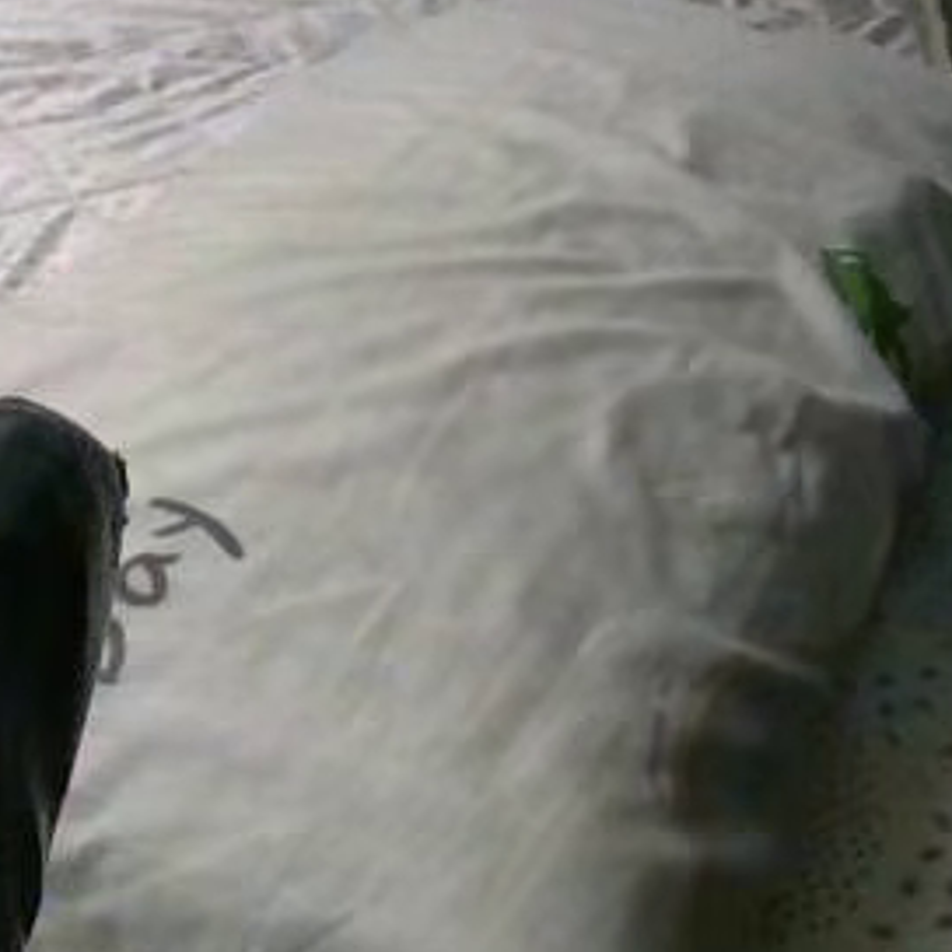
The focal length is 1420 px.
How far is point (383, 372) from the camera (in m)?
0.43
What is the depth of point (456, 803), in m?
0.35
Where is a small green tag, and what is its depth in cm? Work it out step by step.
Position in the image: (859, 285)
Edges: (835, 250), (909, 353)
Size in pixels = sqrt((909 - 835)^2 + (353 - 250)^2) = 127 px
True size ≈ 4.7 cm
Distance from the camera = focal length * true size / size in pixels = 1420 * 4.7 / 127 = 52.6 cm
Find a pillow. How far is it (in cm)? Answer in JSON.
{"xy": [523, 449], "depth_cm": 41.3}
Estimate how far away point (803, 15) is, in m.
1.02
